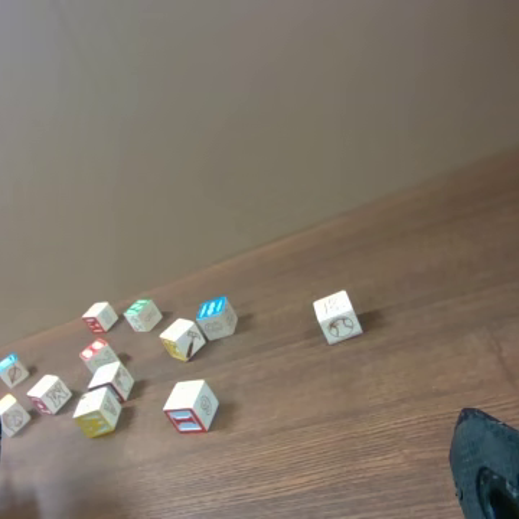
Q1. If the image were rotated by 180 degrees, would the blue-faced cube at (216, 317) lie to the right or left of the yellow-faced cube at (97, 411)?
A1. left

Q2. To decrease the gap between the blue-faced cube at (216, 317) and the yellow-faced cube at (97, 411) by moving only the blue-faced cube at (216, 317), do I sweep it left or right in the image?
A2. left

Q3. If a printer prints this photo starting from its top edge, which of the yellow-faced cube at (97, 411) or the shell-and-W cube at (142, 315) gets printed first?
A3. the shell-and-W cube

